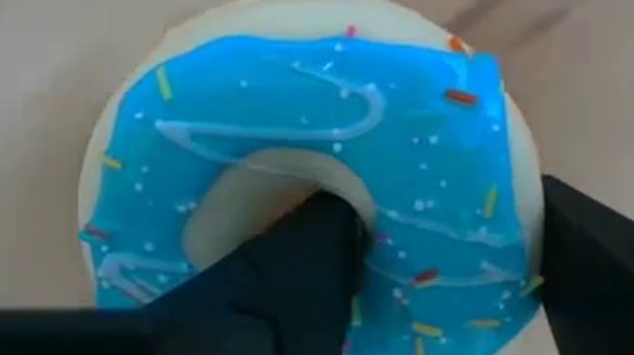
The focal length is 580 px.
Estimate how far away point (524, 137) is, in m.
0.09
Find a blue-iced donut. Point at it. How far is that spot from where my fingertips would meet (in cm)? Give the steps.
Where the fingertips would meet: pixel (448, 205), depth ≈ 11.0 cm
Blue-iced donut: pixel (302, 107), depth ≈ 8.1 cm
Ahead = object depth - fingertip depth = 8.1 - 11.0 = -2.9 cm
Right of the fingertips ≈ -2.3 cm
Down from the fingertips ≈ -1.9 cm
Distance = √(ahead² + right² + down²) = √((-2.9)² + (-2.3)² + (-1.9)²) = 4.2 cm
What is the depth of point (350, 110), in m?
0.08
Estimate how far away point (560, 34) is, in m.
0.12
